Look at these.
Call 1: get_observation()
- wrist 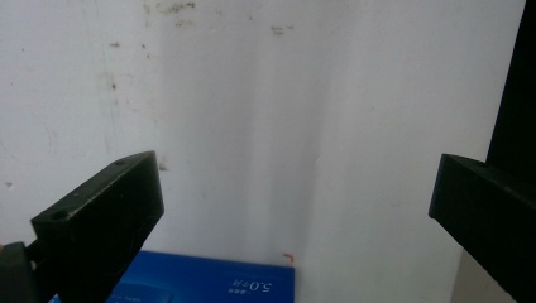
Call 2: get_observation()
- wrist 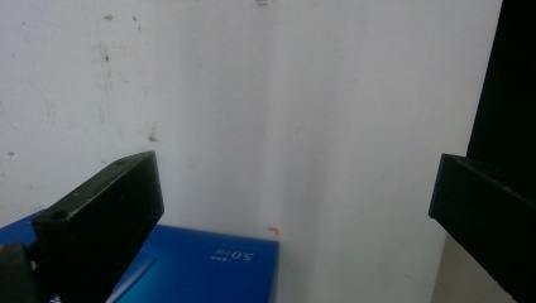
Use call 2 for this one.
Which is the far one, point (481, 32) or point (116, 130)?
point (116, 130)

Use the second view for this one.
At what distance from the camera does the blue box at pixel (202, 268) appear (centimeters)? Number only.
21.0

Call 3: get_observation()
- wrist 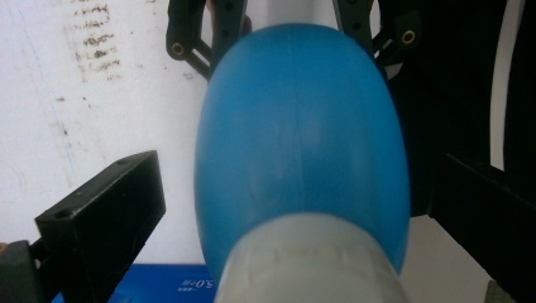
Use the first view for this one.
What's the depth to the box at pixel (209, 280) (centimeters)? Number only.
22.6

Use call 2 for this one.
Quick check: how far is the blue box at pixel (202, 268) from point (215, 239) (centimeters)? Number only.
3.7

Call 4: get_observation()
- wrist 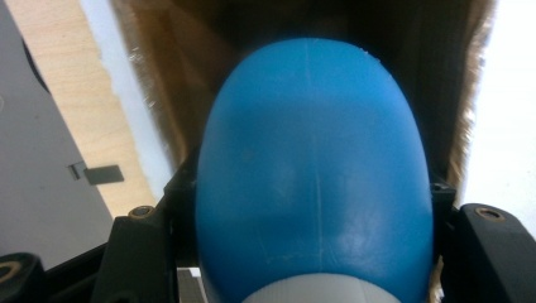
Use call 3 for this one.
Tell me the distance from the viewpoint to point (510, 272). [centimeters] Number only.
6.7

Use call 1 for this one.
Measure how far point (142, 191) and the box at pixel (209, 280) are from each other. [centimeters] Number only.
16.8

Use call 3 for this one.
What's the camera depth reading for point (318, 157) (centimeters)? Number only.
7.7

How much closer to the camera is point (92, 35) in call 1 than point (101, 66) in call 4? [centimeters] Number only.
4.9

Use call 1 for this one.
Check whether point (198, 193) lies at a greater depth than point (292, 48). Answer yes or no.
yes

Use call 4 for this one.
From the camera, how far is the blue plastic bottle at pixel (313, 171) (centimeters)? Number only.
6.5

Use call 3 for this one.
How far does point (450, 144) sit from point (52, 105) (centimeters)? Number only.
43.6

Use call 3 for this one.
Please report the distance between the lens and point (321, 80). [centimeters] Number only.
8.1

